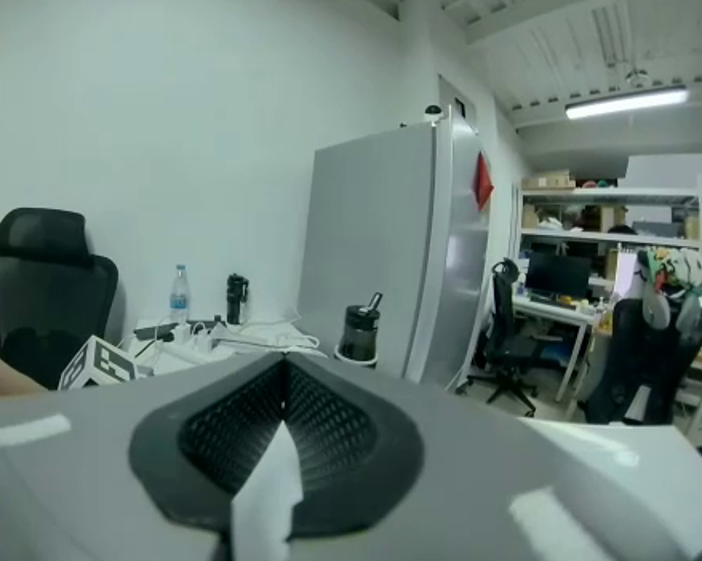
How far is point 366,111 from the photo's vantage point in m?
1.105

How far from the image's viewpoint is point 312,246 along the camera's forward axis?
35.72 inches

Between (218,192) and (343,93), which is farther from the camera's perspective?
(343,93)

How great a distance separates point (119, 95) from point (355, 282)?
1097mm

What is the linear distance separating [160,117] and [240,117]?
0.317 m

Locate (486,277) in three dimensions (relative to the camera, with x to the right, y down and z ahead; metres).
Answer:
(1.051, 0.002, 1.848)

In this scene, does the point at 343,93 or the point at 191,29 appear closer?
the point at 191,29

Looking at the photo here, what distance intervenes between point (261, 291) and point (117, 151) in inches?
31.38

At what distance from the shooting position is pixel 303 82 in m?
0.858

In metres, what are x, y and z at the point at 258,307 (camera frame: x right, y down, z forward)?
(-0.388, 0.126, 0.984)

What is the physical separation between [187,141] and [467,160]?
0.946 metres

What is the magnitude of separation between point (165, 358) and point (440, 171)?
89.2 centimetres

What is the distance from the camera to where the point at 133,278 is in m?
0.652

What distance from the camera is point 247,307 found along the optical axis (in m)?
0.941

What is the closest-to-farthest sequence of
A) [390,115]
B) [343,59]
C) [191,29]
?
[191,29], [343,59], [390,115]

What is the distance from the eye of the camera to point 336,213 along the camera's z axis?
81.5 cm

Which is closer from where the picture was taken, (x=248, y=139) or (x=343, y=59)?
(x=248, y=139)

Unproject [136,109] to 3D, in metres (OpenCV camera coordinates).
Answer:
(-0.741, -0.595, 0.495)

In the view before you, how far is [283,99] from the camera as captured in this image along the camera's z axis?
0.828 meters

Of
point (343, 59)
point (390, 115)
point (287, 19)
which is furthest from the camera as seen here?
point (390, 115)

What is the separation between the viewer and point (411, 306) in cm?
65.9

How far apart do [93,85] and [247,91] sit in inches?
24.53

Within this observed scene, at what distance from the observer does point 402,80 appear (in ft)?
4.001
